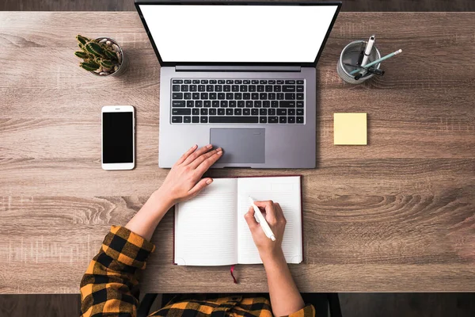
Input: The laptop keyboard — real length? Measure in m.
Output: Approx. 0.301m.
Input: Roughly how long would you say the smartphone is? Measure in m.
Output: Approx. 0.147m.
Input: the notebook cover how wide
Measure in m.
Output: Approx. 0.312m.
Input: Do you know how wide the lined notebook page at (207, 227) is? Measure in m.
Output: Approx. 0.147m.
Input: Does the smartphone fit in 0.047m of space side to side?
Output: No.
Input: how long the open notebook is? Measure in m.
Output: Approx. 0.301m.
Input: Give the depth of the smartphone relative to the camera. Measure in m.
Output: Approx. 0.985m.
